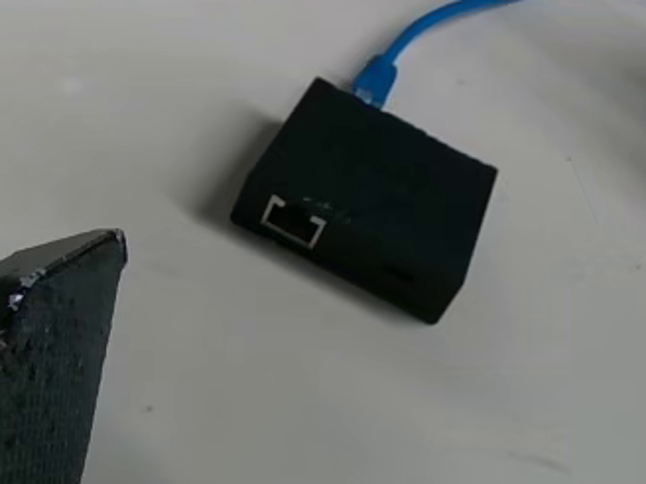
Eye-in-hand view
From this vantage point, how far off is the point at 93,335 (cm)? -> 9.0 cm.
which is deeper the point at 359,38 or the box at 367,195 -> The point at 359,38.
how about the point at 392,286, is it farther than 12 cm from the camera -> Yes.
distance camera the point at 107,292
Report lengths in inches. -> 3.8 in.
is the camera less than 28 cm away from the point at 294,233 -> Yes.
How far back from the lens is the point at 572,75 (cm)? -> 26.9 cm.
